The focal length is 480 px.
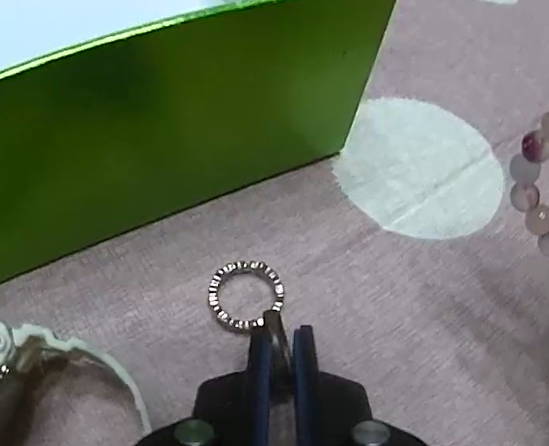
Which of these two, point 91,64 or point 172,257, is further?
point 172,257

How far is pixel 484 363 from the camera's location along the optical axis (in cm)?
13.8

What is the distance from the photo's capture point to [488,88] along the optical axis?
20.8 cm

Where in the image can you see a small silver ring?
(246, 298)

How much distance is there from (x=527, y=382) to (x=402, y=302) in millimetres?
51

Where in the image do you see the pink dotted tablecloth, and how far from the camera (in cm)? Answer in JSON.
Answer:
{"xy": [475, 346], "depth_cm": 14.1}

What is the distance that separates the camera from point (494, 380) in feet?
0.445

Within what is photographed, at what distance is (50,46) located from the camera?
0.607ft

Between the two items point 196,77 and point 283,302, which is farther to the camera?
point 283,302

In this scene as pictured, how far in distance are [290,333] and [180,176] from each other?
55 mm

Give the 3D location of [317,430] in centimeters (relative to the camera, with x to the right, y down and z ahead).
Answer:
(0.8, 3.9, 8.4)

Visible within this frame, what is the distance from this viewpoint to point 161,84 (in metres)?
0.102

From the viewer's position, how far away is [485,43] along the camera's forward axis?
0.229 meters

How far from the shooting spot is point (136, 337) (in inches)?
5.14

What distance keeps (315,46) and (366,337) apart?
8.4cm

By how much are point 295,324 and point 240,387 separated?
45mm

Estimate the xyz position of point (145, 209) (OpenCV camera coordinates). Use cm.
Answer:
(-3.8, -0.4, 14.0)

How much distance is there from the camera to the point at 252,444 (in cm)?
8.1

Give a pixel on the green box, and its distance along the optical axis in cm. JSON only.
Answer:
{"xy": [42, 174], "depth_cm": 10.4}

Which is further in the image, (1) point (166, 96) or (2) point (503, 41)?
(2) point (503, 41)
